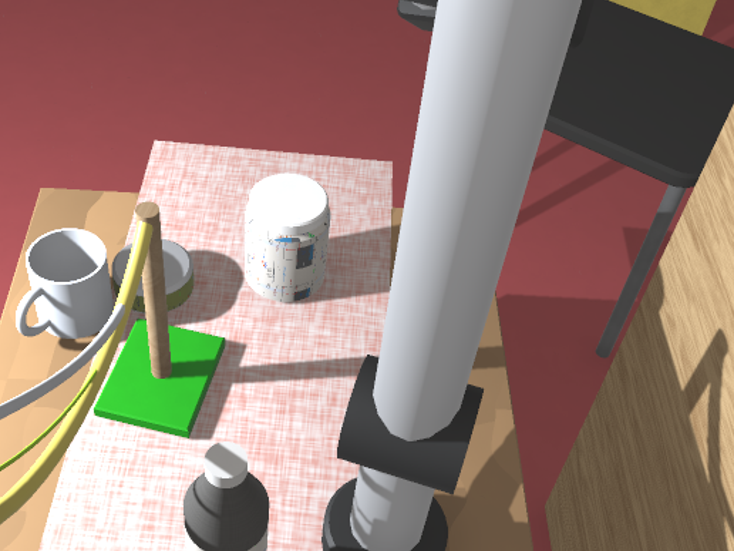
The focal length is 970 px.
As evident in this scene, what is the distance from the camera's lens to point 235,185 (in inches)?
45.28

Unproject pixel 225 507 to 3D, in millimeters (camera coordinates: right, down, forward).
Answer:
(-99, 163, 668)

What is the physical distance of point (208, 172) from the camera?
3.810 ft

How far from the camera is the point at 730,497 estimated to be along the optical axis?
1.011 m

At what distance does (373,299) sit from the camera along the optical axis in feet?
3.427

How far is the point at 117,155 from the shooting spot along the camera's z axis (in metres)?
2.190

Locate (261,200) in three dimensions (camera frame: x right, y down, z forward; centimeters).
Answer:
(-10.6, -7.5, 96.9)

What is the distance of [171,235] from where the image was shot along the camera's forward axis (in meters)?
1.081

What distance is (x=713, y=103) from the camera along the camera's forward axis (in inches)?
68.24

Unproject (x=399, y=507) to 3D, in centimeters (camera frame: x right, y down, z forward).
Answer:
(2.4, 17.8, 74.0)

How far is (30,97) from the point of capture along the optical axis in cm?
230.7

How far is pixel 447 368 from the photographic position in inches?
23.93
